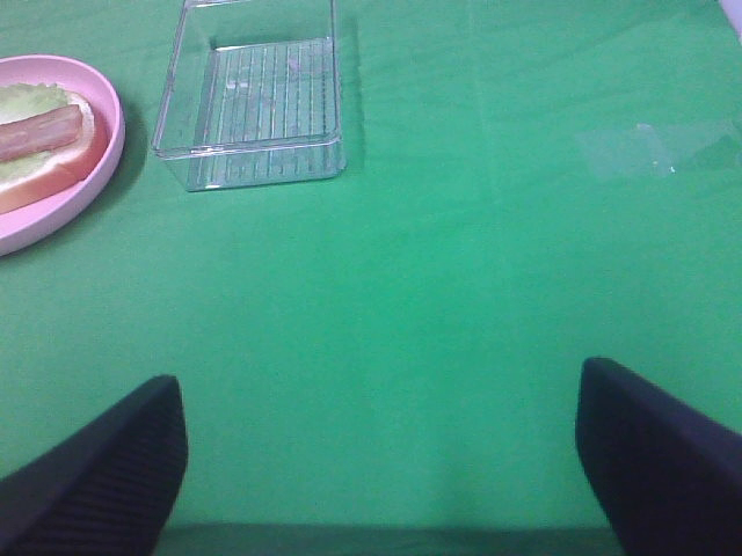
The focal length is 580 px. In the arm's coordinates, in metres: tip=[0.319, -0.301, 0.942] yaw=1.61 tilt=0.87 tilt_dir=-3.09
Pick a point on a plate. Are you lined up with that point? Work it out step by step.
Plate: at (35, 220)
Spot straight below the gripper: (369, 510)
Error right in the image ≈ -0.227 m
Error up in the image ≈ 0.184 m
Image right, in the arm's axes = (cos(yaw), sin(yaw)) = (cos(1.61), sin(1.61)) = (-0.039, 0.999)
Image up, in the arm's axes = (-sin(yaw), cos(yaw)) = (-0.999, -0.039)
Move = error right × image right + error up × image up = -0.227 × (-0.039, 0.999) + 0.184 × (-0.999, -0.039) = (-0.175, -0.234) m
Goal = tip + move = (0.319, -0.301) + (-0.175, -0.234) = (0.144, -0.535) m
Distance to move = √((-0.175)² + (-0.234)²) = 0.292 m
Lined up (within 0.02 m)? 0.292 ≥ 0.02, so no
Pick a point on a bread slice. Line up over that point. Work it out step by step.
Bread slice: at (73, 161)
Spot straight below the gripper: (369, 510)
Error right in the image ≈ -0.222 m
Error up in the image ≈ 0.245 m
Image right, in the arm's axes = (cos(yaw), sin(yaw)) = (cos(1.61), sin(1.61)) = (-0.039, 0.999)
Image up, in the arm's axes = (-sin(yaw), cos(yaw)) = (-0.999, -0.039)
Move = error right × image right + error up × image up = -0.222 × (-0.039, 0.999) + 0.245 × (-0.999, -0.039) = (-0.236, -0.231) m
Goal = tip + move = (0.319, -0.301) + (-0.236, -0.231) = (0.083, -0.532) m
Distance to move = √((-0.236)² + (-0.231)²) = 0.330 m
Lined up already (within 0.02 m)? 0.330 ≥ 0.02, so no
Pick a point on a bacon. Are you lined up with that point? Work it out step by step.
Bacon: at (50, 130)
Spot straight below the gripper: (369, 510)
Error right in the image ≈ -0.243 m
Error up in the image ≈ 0.271 m
Image right, in the arm's axes = (cos(yaw), sin(yaw)) = (cos(1.61), sin(1.61)) = (-0.039, 0.999)
Image up, in the arm's axes = (-sin(yaw), cos(yaw)) = (-0.999, -0.039)
Move = error right × image right + error up × image up = -0.243 × (-0.039, 0.999) + 0.271 × (-0.999, -0.039) = (-0.261, -0.253) m
Goal = tip + move = (0.319, -0.301) + (-0.261, -0.253) = (0.058, -0.554) m
Distance to move = √((-0.261)² + (-0.253)²) = 0.363 m
Lined up (within 0.02 m)? 0.363 ≥ 0.02, so no
